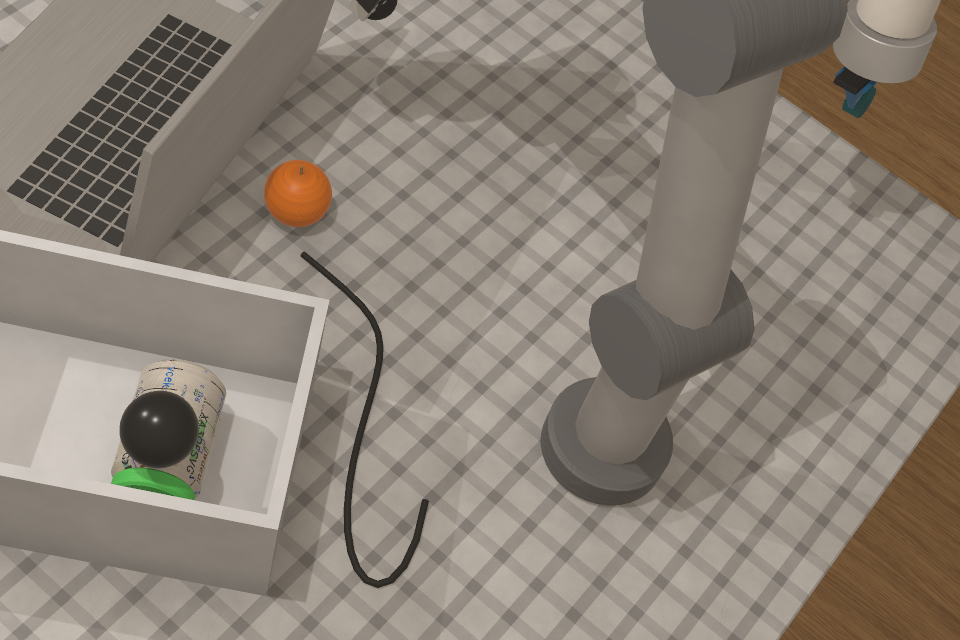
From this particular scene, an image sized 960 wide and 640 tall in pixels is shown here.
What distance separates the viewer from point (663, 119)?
4.717 feet

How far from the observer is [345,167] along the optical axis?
132.1cm

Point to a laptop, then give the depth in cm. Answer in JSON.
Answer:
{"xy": [119, 98], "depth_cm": 129.7}

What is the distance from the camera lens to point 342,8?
4.711 feet

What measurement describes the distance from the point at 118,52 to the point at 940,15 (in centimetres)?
210.9

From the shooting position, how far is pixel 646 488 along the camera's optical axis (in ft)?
3.823

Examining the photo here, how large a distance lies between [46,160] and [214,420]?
321 mm

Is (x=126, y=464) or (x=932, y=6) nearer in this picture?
(x=126, y=464)

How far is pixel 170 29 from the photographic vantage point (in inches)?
53.45

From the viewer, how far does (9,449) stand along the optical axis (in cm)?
109.5

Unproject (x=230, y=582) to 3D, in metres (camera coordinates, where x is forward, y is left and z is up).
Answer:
(1.060, 0.189, -0.199)

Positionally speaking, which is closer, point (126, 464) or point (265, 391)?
point (126, 464)

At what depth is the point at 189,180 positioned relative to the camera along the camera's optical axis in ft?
3.848

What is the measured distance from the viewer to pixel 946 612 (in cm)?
214.5

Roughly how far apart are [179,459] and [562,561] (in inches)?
12.83

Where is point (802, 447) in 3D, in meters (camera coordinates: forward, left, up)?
(1.246, -0.288, -0.114)

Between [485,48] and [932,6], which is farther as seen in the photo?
[485,48]

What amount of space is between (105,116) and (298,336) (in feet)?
1.067
